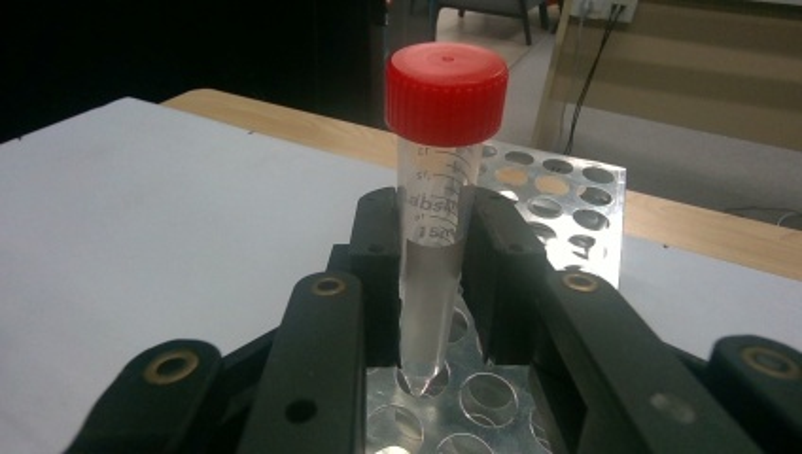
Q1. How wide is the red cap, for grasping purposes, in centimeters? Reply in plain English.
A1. Around 1.9 cm, I'd say.

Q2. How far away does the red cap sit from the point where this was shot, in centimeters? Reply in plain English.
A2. The red cap sits about 6.2 cm away.

